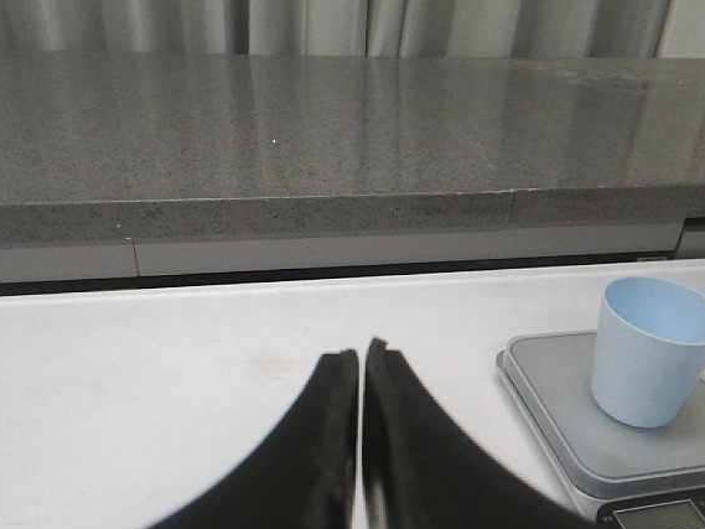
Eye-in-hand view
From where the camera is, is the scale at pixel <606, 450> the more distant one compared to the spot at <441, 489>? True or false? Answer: true
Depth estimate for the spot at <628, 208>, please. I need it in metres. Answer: The camera is 0.64 metres from the spot at <628, 208>.
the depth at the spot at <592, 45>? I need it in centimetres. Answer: Around 122 centimetres.
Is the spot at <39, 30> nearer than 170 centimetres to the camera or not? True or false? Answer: true
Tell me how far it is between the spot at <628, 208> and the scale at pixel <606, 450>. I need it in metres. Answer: Estimated: 0.33 metres.
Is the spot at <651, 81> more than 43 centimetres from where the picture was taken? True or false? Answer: true
